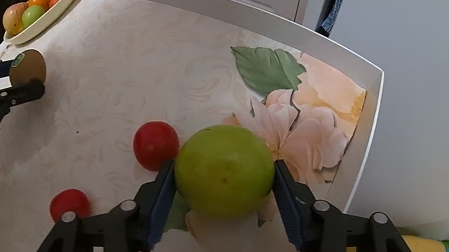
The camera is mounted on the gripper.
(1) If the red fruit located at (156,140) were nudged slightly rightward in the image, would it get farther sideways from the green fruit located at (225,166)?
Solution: no
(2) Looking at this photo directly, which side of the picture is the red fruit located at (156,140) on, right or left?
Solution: left
